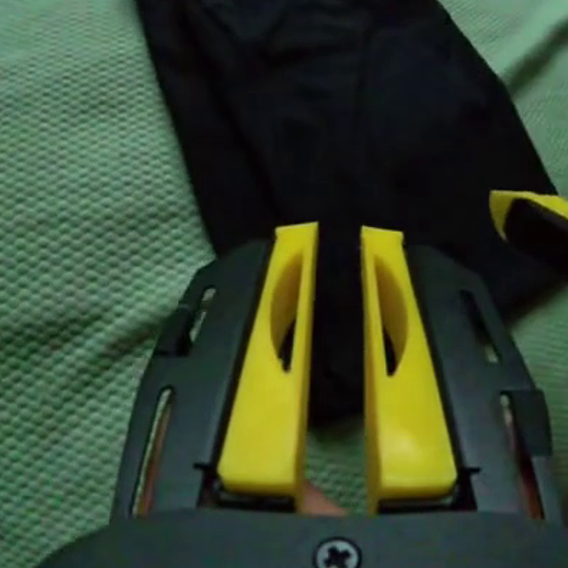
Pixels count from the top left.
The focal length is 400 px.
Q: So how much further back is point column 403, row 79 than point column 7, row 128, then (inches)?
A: 3.8 in
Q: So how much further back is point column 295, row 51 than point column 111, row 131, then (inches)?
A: 2.1 in
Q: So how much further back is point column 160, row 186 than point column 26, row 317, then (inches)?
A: 1.8 in
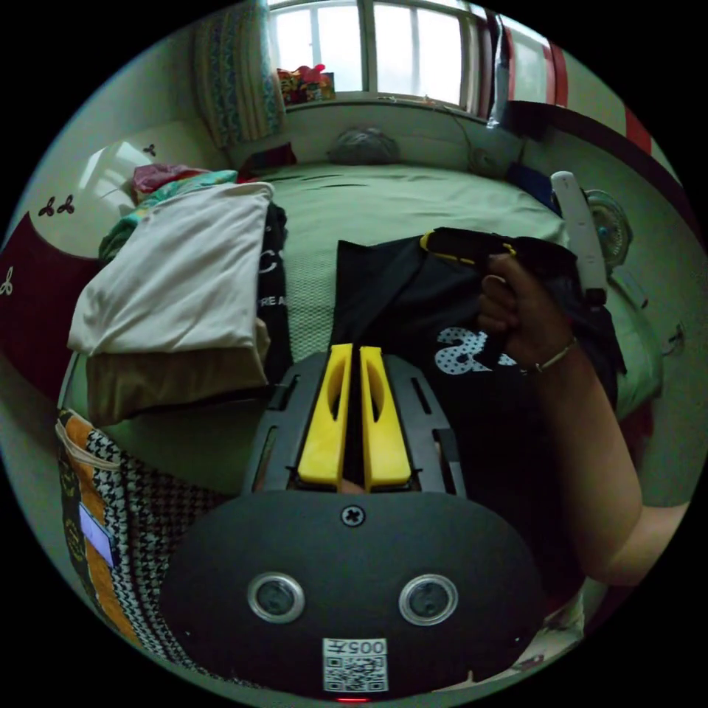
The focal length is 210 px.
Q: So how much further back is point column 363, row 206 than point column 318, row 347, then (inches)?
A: 10.0 in
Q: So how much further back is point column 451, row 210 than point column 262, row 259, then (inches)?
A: 11.0 in
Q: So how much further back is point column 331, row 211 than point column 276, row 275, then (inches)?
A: 10.4 in
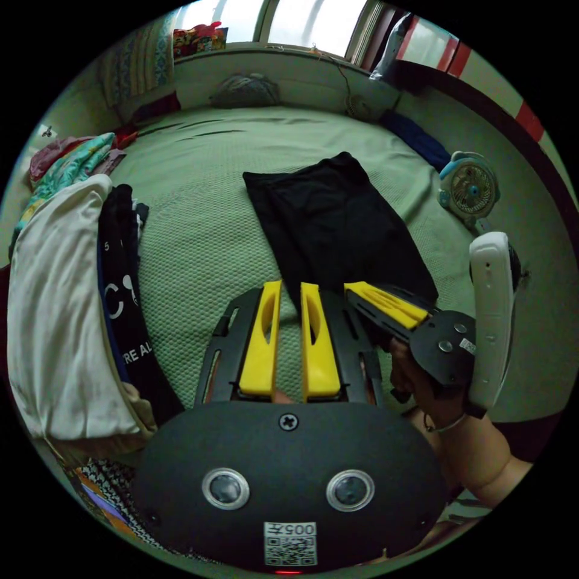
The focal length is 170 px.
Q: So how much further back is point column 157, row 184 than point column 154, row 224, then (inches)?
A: 1.9 in
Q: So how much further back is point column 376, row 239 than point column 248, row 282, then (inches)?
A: 2.5 in
